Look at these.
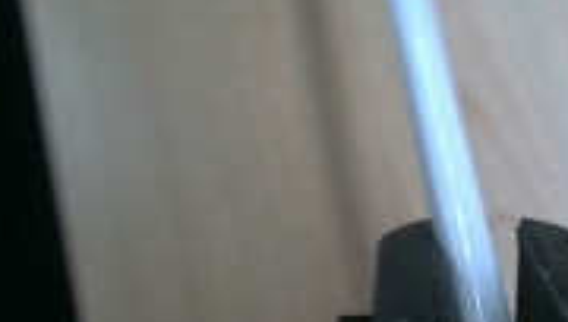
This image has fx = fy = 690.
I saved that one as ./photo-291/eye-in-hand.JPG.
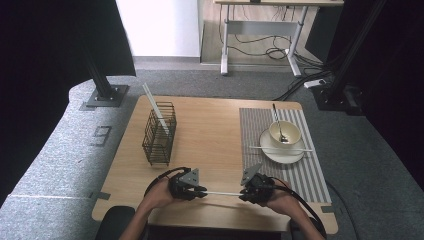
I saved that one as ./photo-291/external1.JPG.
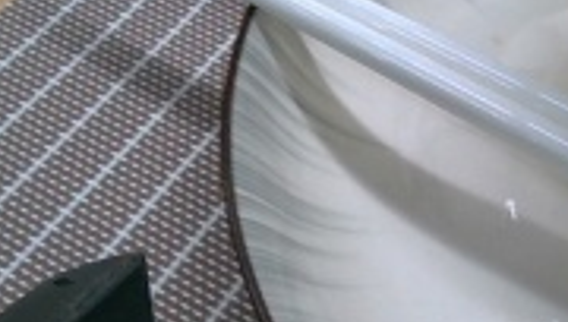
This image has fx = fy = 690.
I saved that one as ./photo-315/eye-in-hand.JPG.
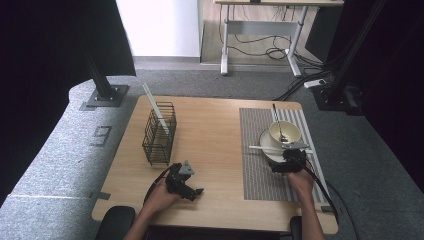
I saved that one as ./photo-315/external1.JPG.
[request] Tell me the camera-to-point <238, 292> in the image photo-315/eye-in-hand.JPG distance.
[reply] 13.0 cm
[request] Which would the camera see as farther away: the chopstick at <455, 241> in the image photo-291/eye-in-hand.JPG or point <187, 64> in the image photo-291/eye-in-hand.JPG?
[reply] point <187, 64> in the image photo-291/eye-in-hand.JPG
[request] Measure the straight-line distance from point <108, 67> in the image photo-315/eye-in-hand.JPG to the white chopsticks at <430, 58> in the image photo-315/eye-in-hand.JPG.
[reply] 8.0 cm
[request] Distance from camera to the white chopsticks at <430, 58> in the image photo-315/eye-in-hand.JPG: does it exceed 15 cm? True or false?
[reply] false
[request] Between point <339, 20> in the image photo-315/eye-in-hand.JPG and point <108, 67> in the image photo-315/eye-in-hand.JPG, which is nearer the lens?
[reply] point <339, 20> in the image photo-315/eye-in-hand.JPG
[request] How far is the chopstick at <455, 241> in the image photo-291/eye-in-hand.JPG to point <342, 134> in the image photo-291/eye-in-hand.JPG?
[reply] 7.4 cm
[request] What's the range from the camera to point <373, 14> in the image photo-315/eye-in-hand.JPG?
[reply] 12.3 cm
